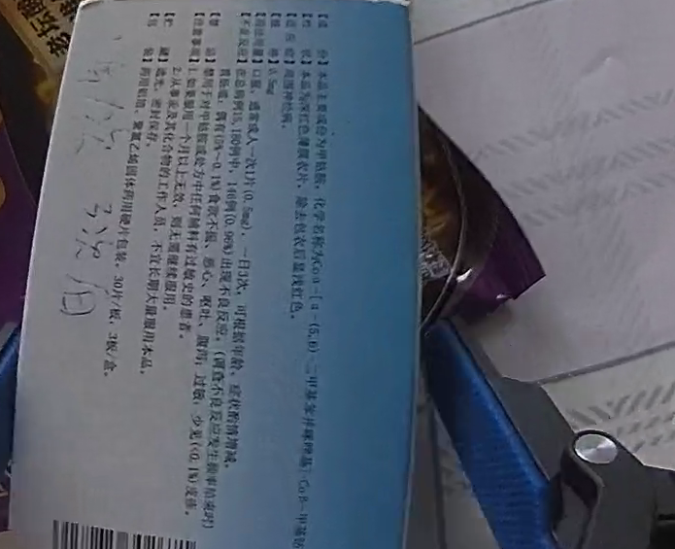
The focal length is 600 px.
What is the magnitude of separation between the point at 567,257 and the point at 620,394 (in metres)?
0.036

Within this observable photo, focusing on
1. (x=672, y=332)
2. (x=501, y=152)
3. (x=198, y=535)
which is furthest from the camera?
(x=501, y=152)

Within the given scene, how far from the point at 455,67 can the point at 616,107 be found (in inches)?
1.89

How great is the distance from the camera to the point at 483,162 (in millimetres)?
150

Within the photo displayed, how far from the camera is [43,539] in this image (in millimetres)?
87

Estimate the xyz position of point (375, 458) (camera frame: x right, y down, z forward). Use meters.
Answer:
(0.007, 0.030, 0.093)

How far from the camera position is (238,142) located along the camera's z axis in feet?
0.338

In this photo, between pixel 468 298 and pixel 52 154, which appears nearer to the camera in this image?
pixel 52 154

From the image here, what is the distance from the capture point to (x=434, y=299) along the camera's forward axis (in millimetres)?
128

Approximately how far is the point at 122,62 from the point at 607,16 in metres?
0.134

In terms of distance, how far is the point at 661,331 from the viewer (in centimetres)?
12.4

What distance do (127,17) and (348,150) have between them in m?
0.053

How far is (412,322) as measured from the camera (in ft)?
0.325

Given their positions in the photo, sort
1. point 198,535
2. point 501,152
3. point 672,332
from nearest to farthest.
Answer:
point 198,535
point 672,332
point 501,152

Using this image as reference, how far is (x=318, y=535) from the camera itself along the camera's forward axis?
0.090 meters

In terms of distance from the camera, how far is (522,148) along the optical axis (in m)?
0.148

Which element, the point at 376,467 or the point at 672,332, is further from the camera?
the point at 672,332

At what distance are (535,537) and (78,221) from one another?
0.300 feet

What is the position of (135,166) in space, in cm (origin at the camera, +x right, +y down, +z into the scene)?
(-3.6, -1.9, 10.1)

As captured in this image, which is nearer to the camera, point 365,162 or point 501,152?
point 365,162

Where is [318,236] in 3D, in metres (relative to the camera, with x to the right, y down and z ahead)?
(-0.003, -0.006, 0.101)

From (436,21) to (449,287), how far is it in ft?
0.286

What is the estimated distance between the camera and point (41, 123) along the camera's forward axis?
0.131m
